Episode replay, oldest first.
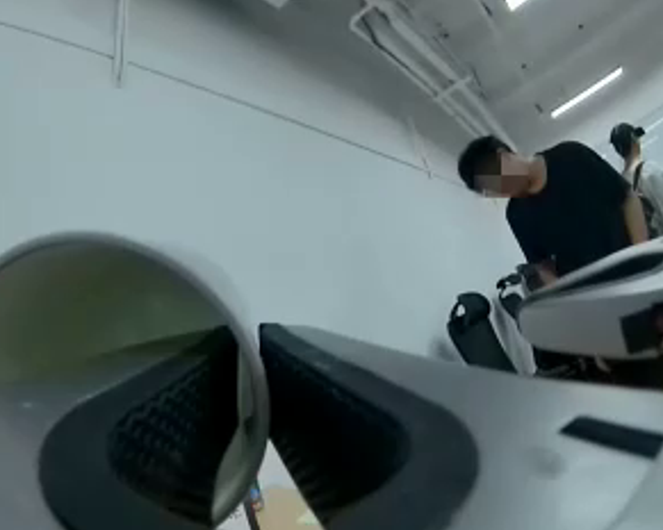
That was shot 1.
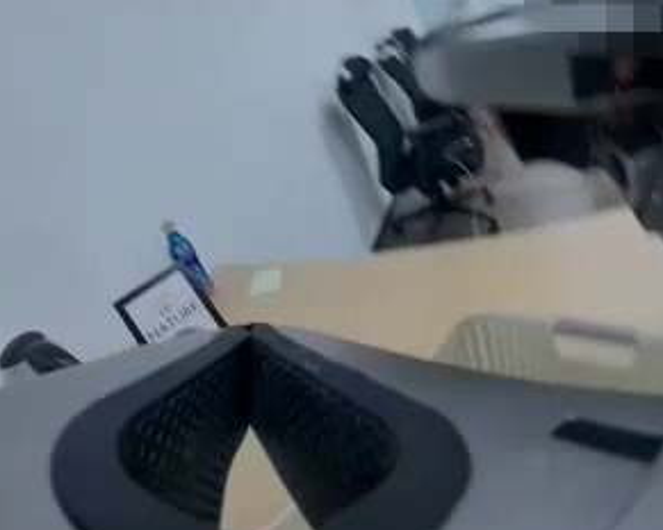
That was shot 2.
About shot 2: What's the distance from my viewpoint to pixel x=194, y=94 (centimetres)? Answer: Roughly 98.7cm.
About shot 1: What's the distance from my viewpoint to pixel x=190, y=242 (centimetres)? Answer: About 97.6cm.
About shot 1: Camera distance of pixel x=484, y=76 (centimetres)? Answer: Around 422.8cm.
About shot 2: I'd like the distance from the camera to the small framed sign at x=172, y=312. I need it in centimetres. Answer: The depth is 61.8cm.
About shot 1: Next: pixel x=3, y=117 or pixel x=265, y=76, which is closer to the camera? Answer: The closer one is pixel x=3, y=117.
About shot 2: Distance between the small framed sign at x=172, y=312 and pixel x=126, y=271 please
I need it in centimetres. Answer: Best guess: 26.0cm.
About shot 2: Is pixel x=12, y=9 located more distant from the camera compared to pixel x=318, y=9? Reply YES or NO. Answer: NO.
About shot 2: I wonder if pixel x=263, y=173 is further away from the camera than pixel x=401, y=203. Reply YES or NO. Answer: NO.
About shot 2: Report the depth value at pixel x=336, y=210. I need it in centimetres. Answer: I'd say 184.5cm.
